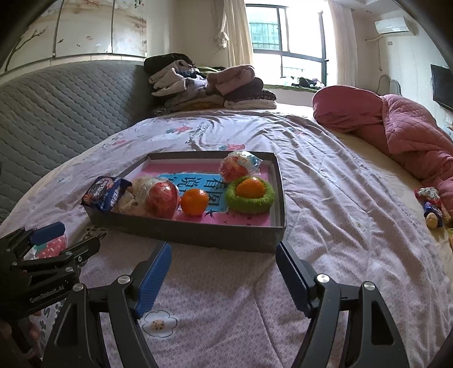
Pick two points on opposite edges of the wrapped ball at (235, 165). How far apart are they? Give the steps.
True size ≈ 7.1 cm
Edge pixels: (219, 170), (258, 158)
Size in pixels = √((258 - 219)² + (170 - 158)²) = 41 px
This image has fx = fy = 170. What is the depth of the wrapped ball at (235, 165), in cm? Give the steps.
Distance from the camera = focal length × true size / size in pixels = 170 × 7.1 / 41 = 29.4 cm
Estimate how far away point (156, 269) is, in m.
0.09
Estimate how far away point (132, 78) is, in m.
0.96
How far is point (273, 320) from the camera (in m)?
0.12
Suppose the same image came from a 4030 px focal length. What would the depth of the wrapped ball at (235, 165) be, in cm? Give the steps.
Distance from the camera = focal length × true size / size in pixels = 4030 × 7.1 / 41 = 697.9 cm
